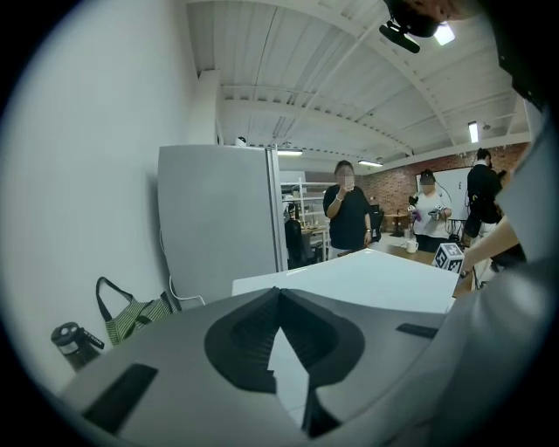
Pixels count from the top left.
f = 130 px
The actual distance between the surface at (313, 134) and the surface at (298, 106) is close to 1.04 m.
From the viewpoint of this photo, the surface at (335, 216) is 1.23 m away.
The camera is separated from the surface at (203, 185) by 0.52 m.
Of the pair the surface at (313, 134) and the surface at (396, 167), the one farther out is the surface at (396, 167).
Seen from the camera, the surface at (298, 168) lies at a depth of 4.00 m.
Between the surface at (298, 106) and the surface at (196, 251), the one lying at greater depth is the surface at (298, 106).
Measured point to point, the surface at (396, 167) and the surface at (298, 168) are 3.69 m apart.
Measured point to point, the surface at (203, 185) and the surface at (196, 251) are 0.29 m apart.
